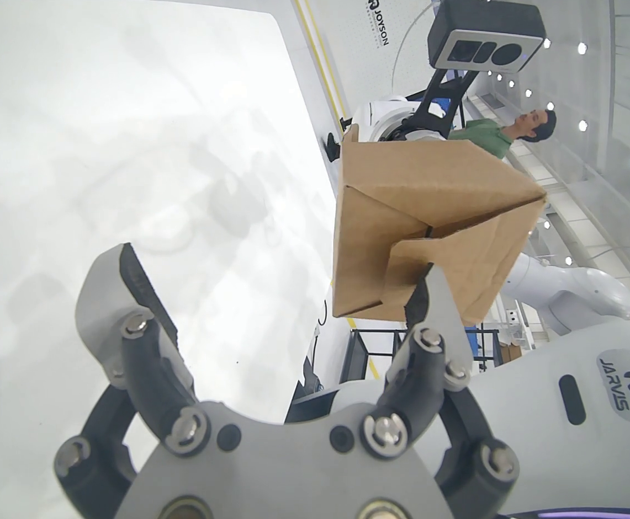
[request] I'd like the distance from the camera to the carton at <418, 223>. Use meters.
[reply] I'd say 0.119 m.
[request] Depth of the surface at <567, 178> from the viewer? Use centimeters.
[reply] Around 470.7 cm.
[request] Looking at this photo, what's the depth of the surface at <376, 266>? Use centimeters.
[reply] 13.5 cm from the camera.
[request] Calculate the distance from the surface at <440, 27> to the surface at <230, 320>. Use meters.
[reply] 0.355 m
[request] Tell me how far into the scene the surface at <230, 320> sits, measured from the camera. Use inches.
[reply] Close to 13.7 in.
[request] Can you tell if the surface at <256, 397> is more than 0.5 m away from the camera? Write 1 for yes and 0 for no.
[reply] 0
